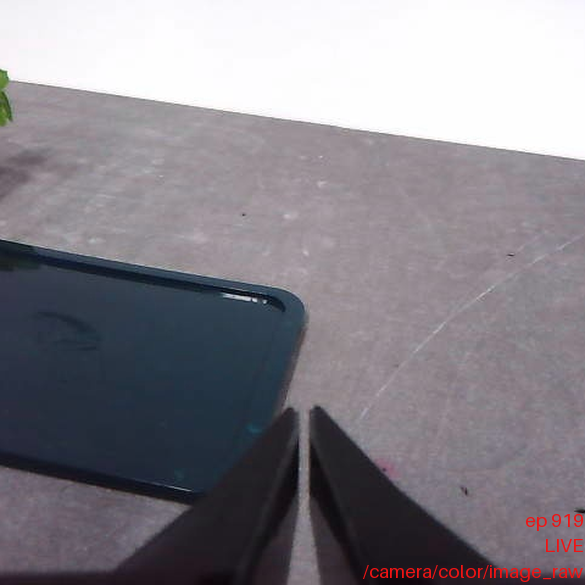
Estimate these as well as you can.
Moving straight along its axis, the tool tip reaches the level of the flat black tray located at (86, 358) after 0.162 metres.
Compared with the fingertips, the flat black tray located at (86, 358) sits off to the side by 0.118 metres to the left.
